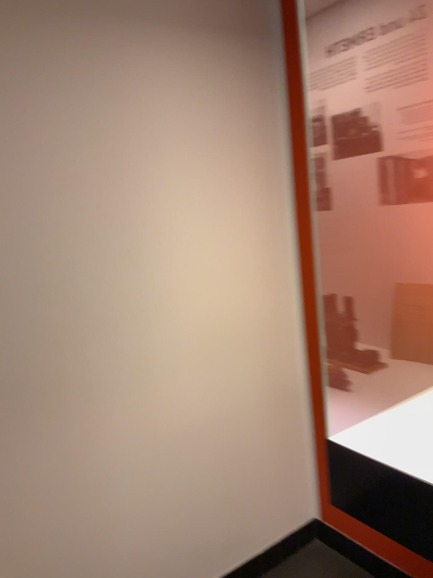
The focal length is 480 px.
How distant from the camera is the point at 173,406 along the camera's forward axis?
1.60 m

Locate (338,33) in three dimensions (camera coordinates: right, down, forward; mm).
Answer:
(386, -782, 1522)

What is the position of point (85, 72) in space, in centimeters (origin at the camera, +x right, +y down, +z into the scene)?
(-36, -59, 135)

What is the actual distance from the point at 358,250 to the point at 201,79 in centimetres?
77

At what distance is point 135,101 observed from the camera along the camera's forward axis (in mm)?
1445

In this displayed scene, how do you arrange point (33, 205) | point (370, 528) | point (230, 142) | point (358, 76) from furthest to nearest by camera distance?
point (230, 142), point (358, 76), point (33, 205), point (370, 528)

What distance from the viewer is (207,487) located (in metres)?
1.70

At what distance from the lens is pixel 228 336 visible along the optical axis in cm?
170

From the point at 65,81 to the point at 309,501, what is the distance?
1.77 metres

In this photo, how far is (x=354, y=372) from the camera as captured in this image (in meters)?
1.70

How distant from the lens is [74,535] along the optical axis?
1.43 meters

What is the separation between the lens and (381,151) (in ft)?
4.85

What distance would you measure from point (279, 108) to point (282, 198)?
33cm

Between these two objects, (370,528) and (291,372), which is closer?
(370,528)

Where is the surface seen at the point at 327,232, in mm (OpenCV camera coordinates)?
(383, -172, 1660)

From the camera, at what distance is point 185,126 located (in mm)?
1551

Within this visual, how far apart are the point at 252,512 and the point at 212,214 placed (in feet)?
3.68

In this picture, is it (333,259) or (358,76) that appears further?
(333,259)

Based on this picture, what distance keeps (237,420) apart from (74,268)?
81 cm

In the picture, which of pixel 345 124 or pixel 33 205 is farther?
pixel 345 124

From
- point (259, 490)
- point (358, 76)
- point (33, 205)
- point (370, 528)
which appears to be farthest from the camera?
point (259, 490)

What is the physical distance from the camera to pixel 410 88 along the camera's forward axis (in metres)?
1.36

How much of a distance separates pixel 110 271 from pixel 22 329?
0.30 meters
